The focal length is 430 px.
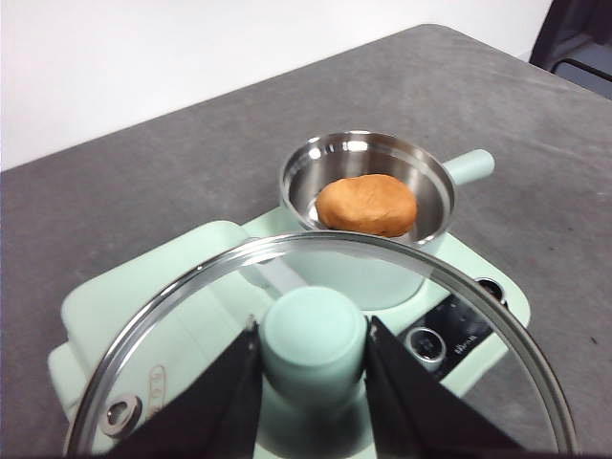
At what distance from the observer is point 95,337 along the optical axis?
32.8 cm

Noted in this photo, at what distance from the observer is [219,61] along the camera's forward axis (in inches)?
27.28

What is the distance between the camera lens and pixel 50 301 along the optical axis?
0.442 metres

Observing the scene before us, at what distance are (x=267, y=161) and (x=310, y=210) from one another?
23.2 cm

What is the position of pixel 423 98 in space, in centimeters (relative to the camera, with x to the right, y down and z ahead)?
(19.2, -23.1, 76.1)

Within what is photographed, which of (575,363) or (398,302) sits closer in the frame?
(398,302)

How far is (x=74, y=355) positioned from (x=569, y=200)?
0.612m

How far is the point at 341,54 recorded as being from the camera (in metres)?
0.854

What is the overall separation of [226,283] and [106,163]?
1.098 feet

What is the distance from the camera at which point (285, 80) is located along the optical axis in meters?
0.770

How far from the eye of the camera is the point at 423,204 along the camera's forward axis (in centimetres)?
41.9

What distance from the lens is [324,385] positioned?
10.7cm

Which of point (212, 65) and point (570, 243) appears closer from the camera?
point (570, 243)

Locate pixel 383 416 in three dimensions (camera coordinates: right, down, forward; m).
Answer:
(0.015, 0.039, 0.091)

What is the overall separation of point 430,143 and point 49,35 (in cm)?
52.9

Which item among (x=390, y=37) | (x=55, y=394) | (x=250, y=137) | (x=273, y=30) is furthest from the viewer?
(x=390, y=37)

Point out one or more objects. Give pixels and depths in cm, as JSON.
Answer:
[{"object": "lid", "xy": [315, 354], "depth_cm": 10.7}]

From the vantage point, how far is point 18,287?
45.2 centimetres
